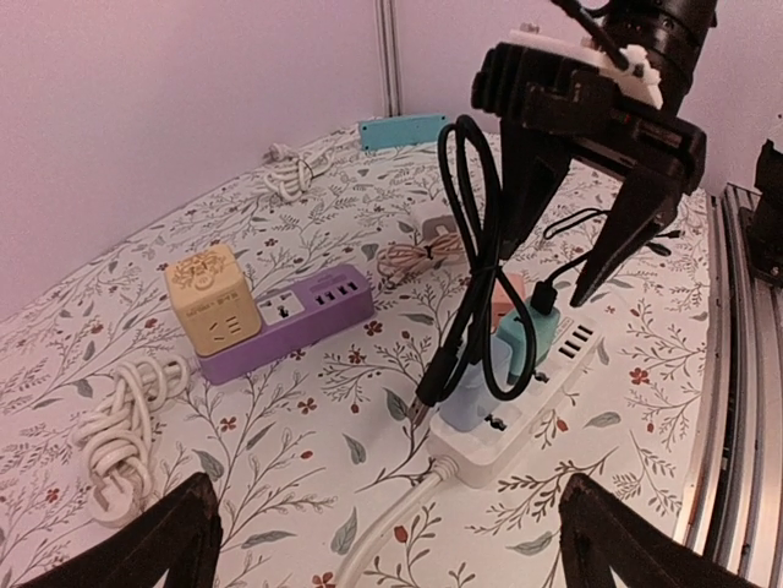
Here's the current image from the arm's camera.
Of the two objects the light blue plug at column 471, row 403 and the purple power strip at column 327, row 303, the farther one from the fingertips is the purple power strip.
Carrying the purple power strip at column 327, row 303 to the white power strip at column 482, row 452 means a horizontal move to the right in the frame.
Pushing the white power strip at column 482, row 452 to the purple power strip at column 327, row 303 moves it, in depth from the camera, farther
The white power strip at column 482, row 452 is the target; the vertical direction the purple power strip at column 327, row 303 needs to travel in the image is down.
